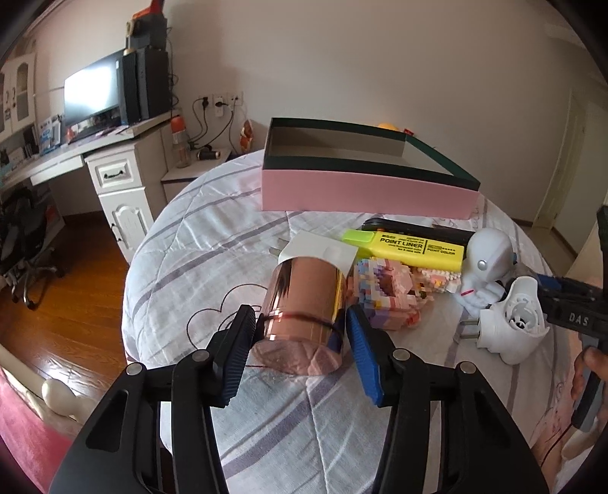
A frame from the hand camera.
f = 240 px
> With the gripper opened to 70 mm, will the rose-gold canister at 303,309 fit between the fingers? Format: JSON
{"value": true}
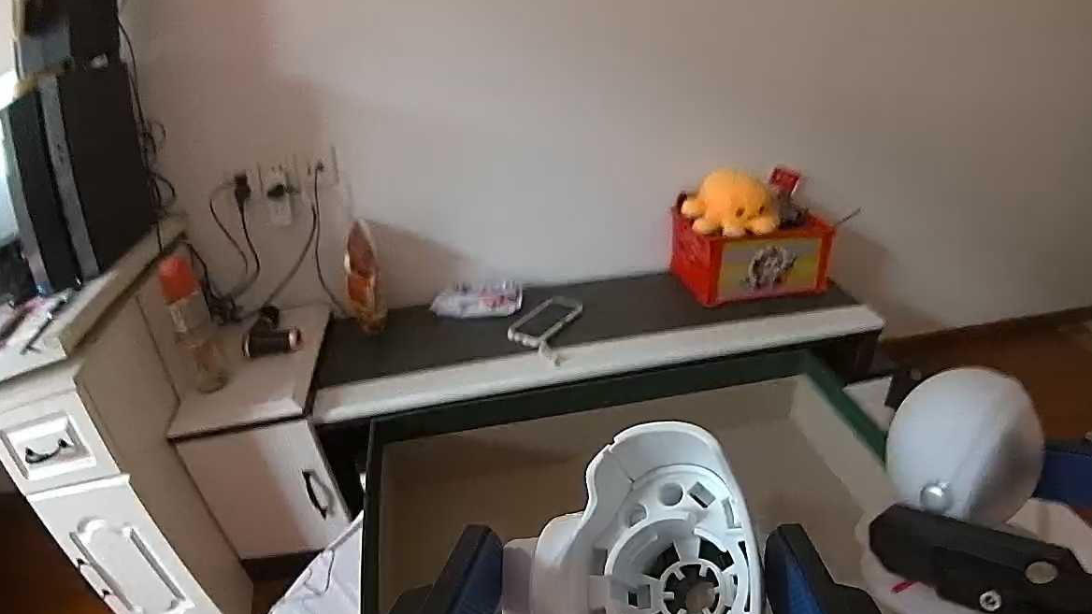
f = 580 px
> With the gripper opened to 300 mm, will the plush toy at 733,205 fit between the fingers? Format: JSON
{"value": true}
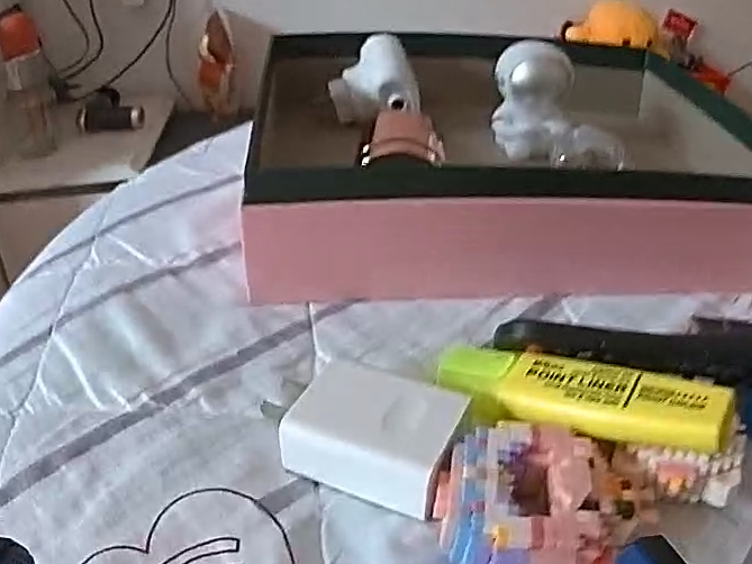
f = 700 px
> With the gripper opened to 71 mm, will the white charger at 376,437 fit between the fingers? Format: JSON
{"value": true}
